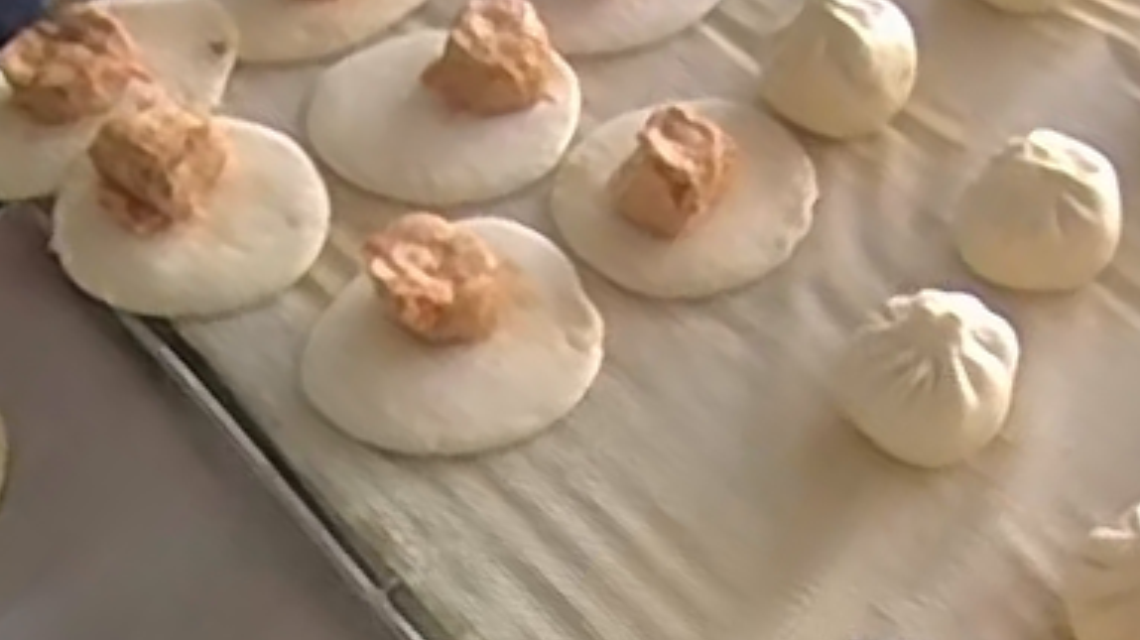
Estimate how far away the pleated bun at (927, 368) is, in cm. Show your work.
Endpoints: (835, 379), (1017, 379)
Actual span ≈ 5.7 cm
Span in the image = 1017 − 835 = 182 px
Focal length ≈ 1660 px
Distance from the camera = focal length × actual span / span in the image = 1660 × 5.7 / 182 = 52.0 cm
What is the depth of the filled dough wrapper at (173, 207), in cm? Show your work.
Endpoints: (52, 210), (331, 210)
Actual span ≈ 9.6 cm
Span in the image = 331 − 52 = 279 px
Distance from the camera = focal length × actual span / span in the image = 1660 × 9.6 / 279 = 57.1 cm
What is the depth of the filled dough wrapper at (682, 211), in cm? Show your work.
Endpoints: (548, 198), (818, 198)
Actual span ≈ 9.4 cm
Span in the image = 818 − 548 = 270 px
Distance from the camera = focal length × actual span / span in the image = 1660 × 9.4 / 270 = 57.8 cm
